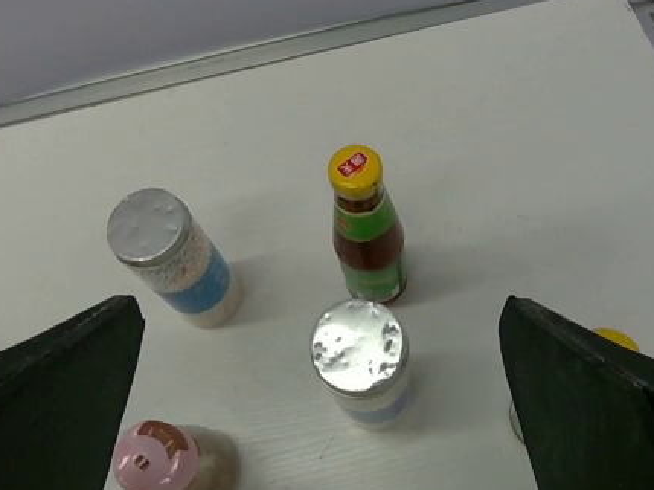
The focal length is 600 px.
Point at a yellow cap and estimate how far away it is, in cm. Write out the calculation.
Location: (354, 167)
Edges: (355, 145), (355, 199)
Span in the image = 199 − 145 = 54 px
Actual span ≈ 3.3 cm
Depth = focal length × actual span ÷ span in the image = 600 × 3.3 ÷ 54 = 36.7 cm
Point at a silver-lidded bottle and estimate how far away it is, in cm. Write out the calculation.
Location: (157, 238)
Edges: (149, 285), (203, 231)
Span in the image = √((203 − 149)² + (285 − 231)²) = 76 px
Actual span ≈ 5.4 cm
Depth = focal length × actual span ÷ span in the image = 600 × 5.4 ÷ 76 = 42.6 cm
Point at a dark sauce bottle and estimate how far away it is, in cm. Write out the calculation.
Location: (368, 238)
Edges: (334, 226), (398, 222)
Span in the image = √((398 − 334)² + (226 − 222)²) = 64 px
Actual span ≈ 4.4 cm
Depth = focal length × actual span ÷ span in the image = 600 × 4.4 ÷ 64 = 41.2 cm
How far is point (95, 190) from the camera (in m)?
0.617
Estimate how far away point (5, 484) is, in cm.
8.7
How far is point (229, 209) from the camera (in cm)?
58.0
